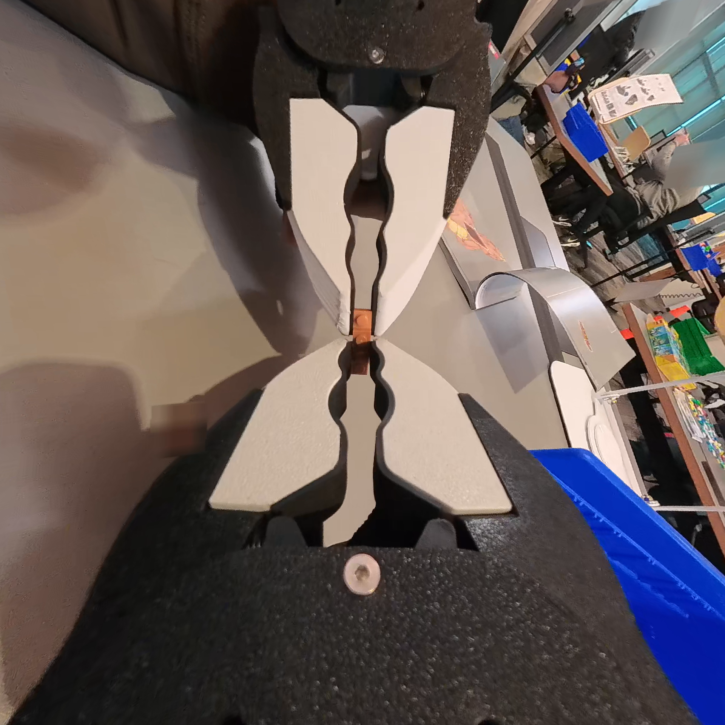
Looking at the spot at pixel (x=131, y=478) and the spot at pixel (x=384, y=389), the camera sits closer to the spot at pixel (x=384, y=389).
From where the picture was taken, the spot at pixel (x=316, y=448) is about 7.6 centimetres away.
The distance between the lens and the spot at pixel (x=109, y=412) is 13.6 centimetres.
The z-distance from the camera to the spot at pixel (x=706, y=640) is 25.4 centimetres.
